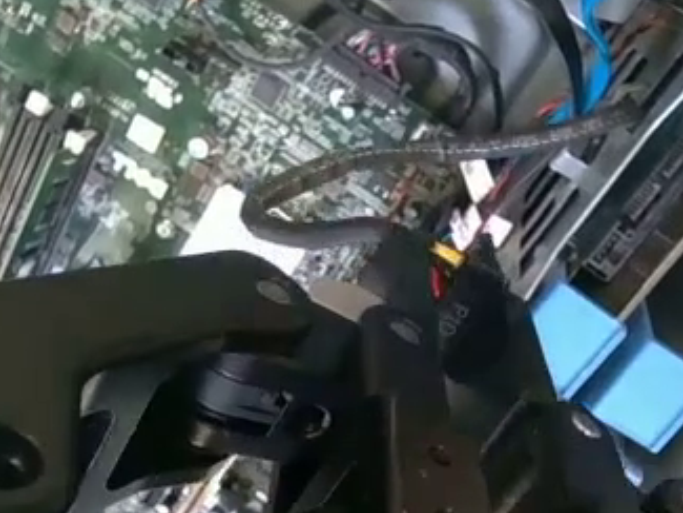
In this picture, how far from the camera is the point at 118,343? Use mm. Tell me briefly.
The point at 118,343 sits 92 millimeters from the camera.
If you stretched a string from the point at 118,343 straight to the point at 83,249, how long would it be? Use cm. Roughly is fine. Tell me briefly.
The point at 83,249 lies at a distance from the point at 118,343 of about 31 centimeters.
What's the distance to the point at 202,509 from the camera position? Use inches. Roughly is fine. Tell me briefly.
The point at 202,509 has a depth from the camera of 16 inches.
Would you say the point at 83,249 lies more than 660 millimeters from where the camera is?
nope
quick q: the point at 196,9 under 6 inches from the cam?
nope
